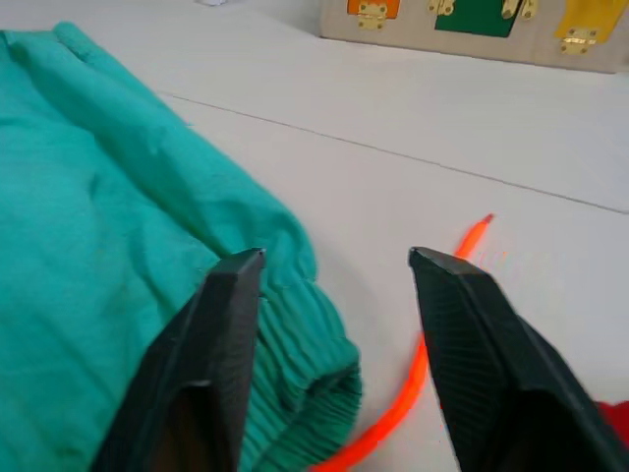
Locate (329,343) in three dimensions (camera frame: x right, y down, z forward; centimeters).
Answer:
(0.4, 3.0, 10.4)

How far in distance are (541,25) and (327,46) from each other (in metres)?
0.189

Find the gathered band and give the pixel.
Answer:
(294, 364)

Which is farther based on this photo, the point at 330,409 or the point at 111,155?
the point at 111,155

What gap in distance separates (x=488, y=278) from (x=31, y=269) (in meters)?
0.112

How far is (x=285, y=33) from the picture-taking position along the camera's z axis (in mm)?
398

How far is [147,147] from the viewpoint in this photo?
0.488 ft

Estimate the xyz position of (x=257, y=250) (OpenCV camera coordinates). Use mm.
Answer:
(-13, 4, 88)

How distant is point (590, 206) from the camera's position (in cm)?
18.7

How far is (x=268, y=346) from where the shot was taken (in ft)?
0.325

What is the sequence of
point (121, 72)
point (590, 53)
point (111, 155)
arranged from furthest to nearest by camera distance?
point (590, 53) → point (121, 72) → point (111, 155)

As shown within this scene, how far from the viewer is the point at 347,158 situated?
218 millimetres

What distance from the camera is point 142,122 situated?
166 millimetres

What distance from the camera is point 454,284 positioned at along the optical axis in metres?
0.073

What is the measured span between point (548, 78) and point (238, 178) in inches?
11.79

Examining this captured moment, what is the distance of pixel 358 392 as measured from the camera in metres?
0.103

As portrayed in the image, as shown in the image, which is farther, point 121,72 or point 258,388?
point 121,72
